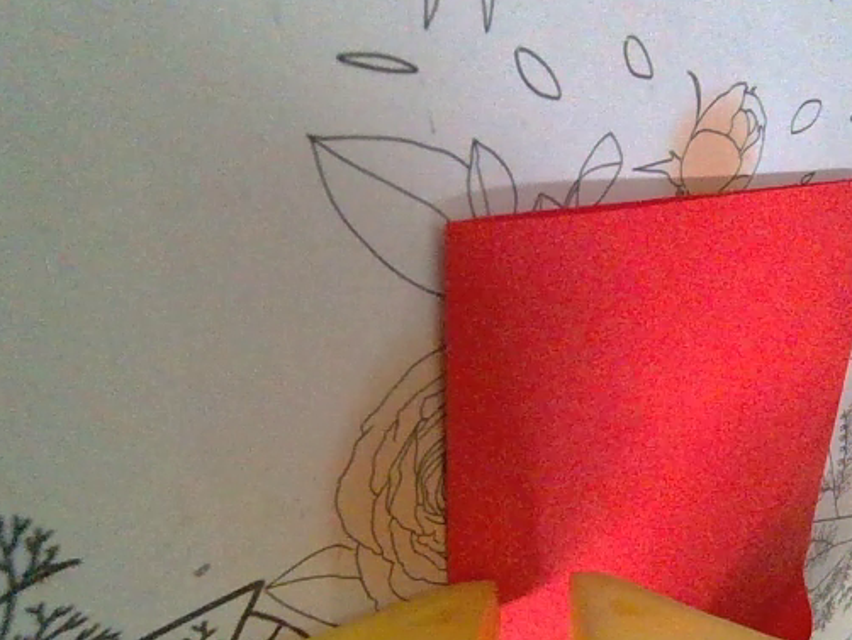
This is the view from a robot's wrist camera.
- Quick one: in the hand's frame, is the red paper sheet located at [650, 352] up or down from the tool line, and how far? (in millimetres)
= up 32
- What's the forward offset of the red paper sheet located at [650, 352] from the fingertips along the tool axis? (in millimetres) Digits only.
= 18
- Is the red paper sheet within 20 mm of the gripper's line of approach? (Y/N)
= N
